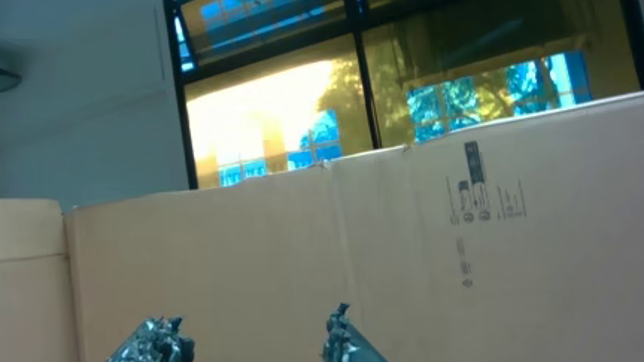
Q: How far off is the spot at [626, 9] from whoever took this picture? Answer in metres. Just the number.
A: 2.471
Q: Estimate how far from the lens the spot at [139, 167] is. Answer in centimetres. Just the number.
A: 338.1
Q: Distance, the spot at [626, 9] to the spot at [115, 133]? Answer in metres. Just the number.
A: 3.159
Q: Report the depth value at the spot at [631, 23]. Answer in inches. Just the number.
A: 97.2
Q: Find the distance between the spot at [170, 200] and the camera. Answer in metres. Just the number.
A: 1.019
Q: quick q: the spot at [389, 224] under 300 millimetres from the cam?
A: no
